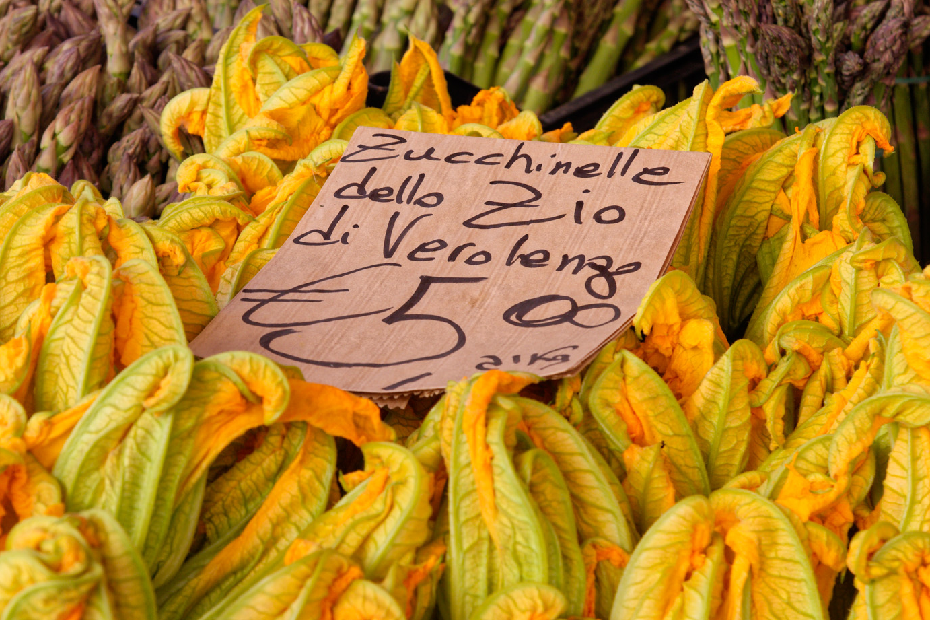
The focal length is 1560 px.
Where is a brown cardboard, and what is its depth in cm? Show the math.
Pixel: (464, 259)
Edge pixels: (192, 340), (692, 200)
Size in the image = √((692 − 192)² + (340 − 200)²) = 519 px
Real size ≈ 18.5 cm
Depth = focal length × real size / size in the image = 1560 × 18.5 / 519 = 55.6 cm
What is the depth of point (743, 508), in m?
0.46
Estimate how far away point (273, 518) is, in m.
0.47
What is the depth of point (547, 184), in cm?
58.1
